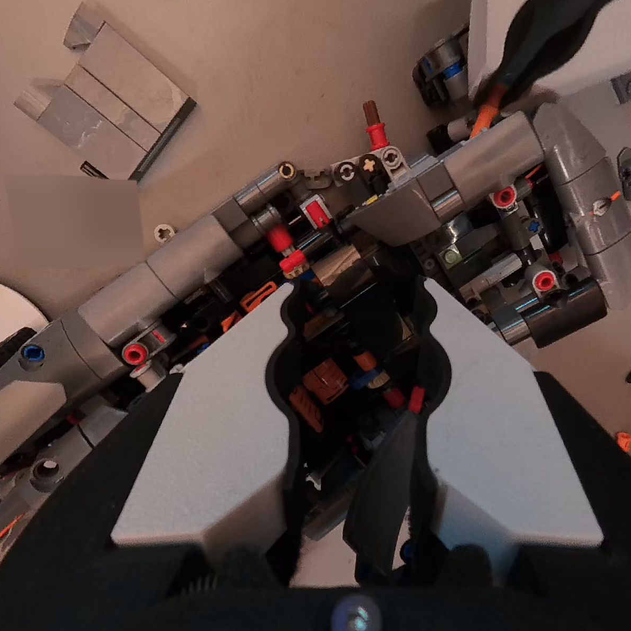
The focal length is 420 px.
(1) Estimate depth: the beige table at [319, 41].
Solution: 159 mm
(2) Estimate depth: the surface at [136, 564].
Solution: 61 mm
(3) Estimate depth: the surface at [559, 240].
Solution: 132 mm
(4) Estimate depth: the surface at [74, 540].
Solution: 65 mm
